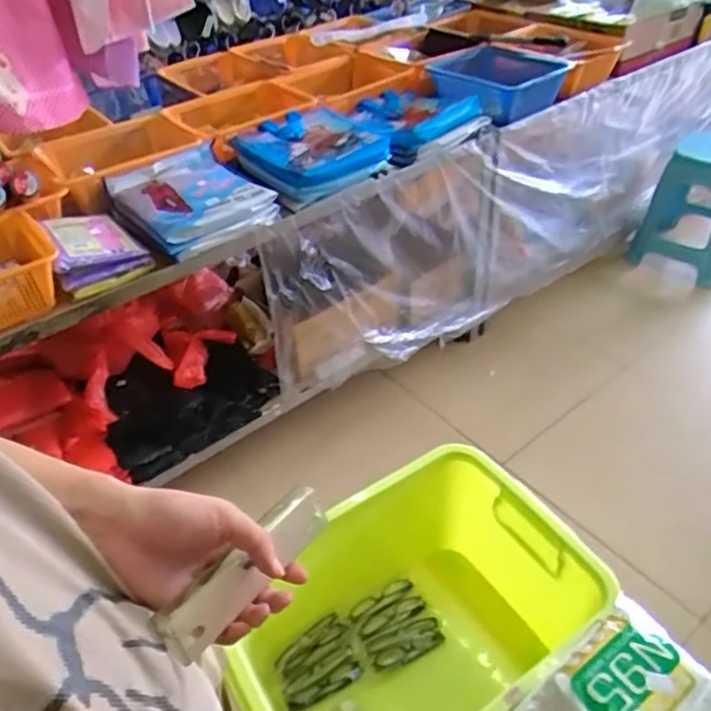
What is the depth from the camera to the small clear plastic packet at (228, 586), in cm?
45.0
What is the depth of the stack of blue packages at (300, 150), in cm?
163.7
